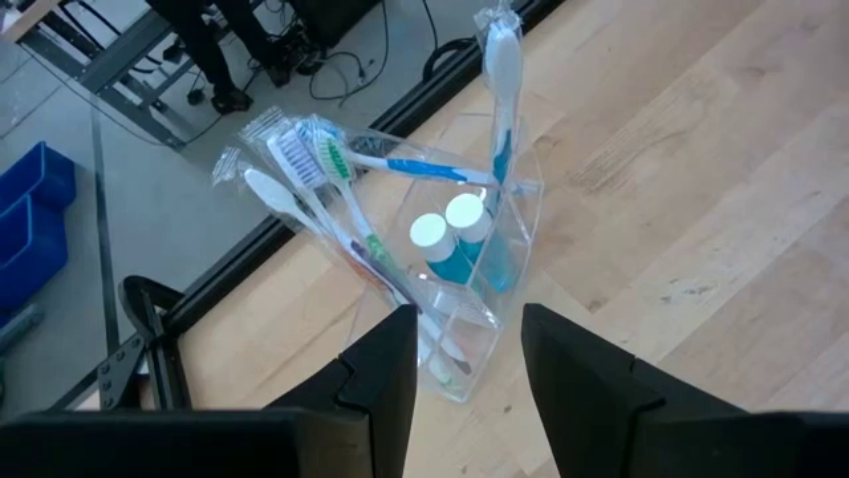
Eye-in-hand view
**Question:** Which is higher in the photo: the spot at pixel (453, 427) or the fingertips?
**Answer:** The fingertips.

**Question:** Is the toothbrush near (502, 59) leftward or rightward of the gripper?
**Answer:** Right.

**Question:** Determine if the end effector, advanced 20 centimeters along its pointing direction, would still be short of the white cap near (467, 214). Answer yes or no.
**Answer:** No.

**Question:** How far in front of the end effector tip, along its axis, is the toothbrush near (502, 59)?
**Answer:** Approx. 10.0 centimeters.

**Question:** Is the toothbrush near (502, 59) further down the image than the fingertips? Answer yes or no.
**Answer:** No.

